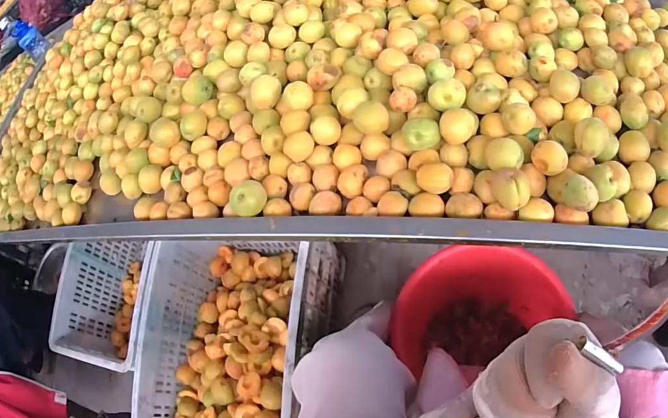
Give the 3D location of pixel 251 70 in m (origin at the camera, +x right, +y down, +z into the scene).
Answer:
(-0.145, -0.233, 0.628)

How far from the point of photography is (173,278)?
813mm

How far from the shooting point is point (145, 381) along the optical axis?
67.9 cm

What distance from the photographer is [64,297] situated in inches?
33.28

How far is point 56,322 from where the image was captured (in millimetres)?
810

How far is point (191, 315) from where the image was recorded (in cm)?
85.5

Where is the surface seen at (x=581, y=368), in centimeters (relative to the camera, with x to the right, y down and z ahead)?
(11.7, 7.4, 15.2)

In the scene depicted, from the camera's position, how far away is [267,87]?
58.6 centimetres

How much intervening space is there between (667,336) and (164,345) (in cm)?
109.5

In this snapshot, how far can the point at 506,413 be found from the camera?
0.652 feet

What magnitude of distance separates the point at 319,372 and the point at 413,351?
0.925 ft

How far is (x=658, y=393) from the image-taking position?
267 millimetres

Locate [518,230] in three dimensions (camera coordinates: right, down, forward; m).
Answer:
(0.209, 0.020, 0.417)

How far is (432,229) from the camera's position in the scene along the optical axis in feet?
1.445
